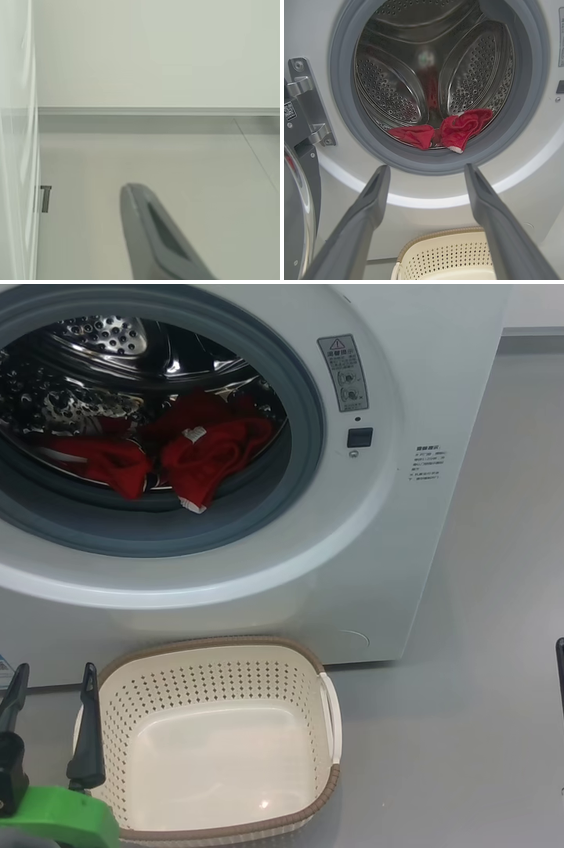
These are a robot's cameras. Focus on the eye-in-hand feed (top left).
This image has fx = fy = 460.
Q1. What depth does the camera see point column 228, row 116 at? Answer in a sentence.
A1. In camera coordinates, point column 228, row 116 has a depth of 110.2cm.

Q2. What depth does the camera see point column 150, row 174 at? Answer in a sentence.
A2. In camera coordinates, point column 150, row 174 has a depth of 88.9cm.

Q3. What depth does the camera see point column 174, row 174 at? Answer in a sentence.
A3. In camera coordinates, point column 174, row 174 has a depth of 89.9cm.

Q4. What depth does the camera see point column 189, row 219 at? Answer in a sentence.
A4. In camera coordinates, point column 189, row 219 has a depth of 79.6cm.

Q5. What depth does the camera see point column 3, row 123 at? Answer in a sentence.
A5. In camera coordinates, point column 3, row 123 has a depth of 29.8cm.

